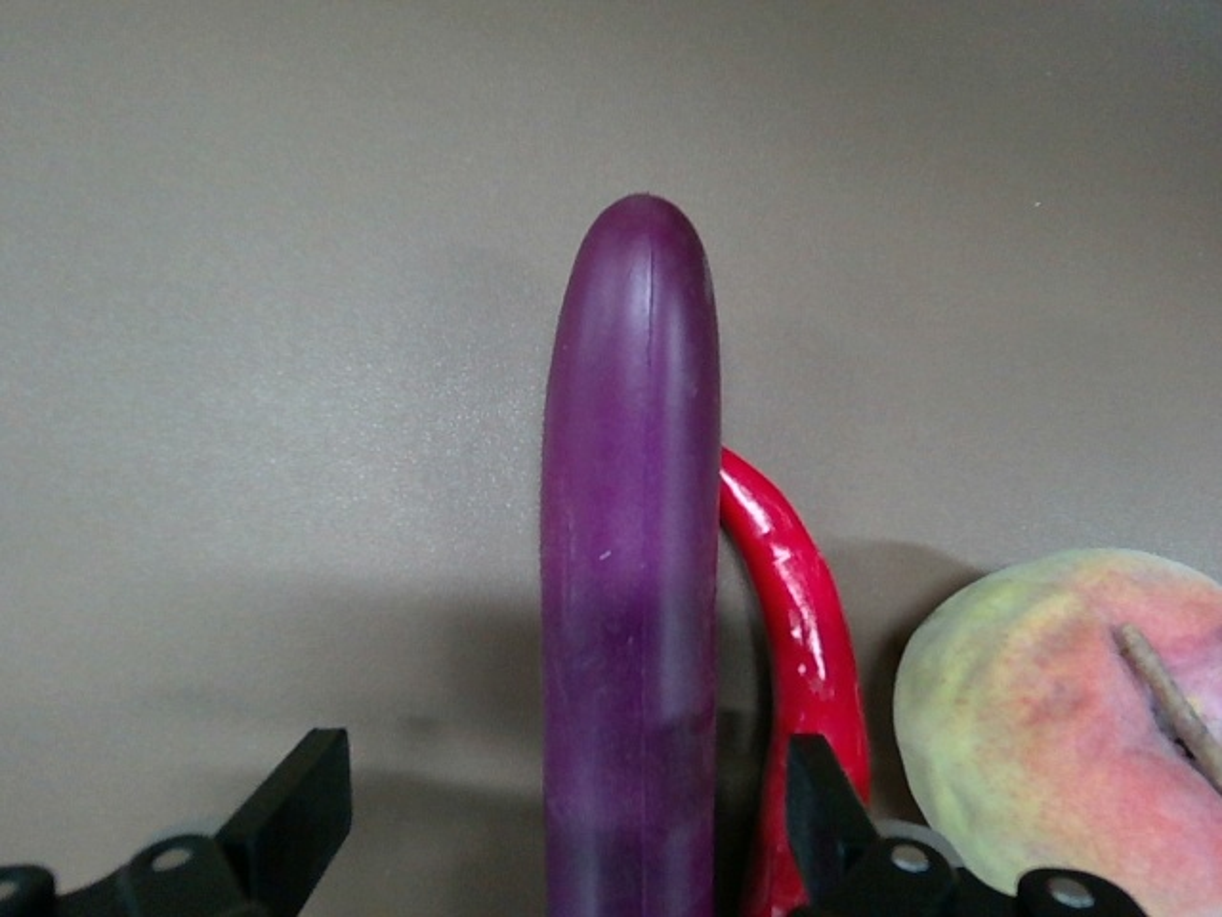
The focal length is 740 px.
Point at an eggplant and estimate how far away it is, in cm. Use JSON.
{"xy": [629, 575], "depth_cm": 15.5}
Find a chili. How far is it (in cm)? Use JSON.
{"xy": [789, 591], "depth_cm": 18.1}
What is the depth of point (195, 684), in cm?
17.5
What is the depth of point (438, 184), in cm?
19.6
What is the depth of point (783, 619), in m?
0.18
